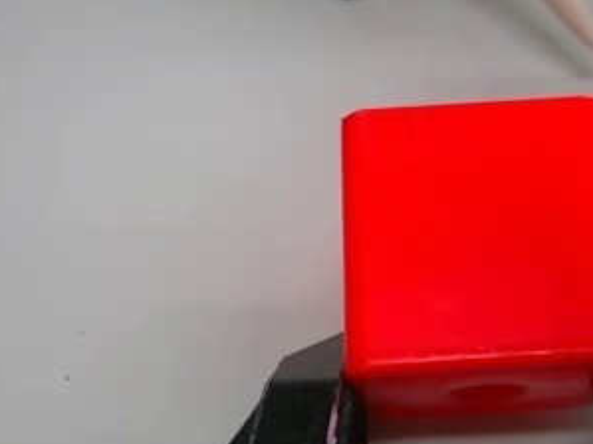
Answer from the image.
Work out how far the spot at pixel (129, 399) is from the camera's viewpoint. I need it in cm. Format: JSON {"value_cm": 9.9}
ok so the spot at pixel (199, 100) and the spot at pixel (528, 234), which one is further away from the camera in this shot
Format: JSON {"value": "spot at pixel (199, 100)"}
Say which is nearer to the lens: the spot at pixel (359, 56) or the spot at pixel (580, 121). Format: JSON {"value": "spot at pixel (580, 121)"}
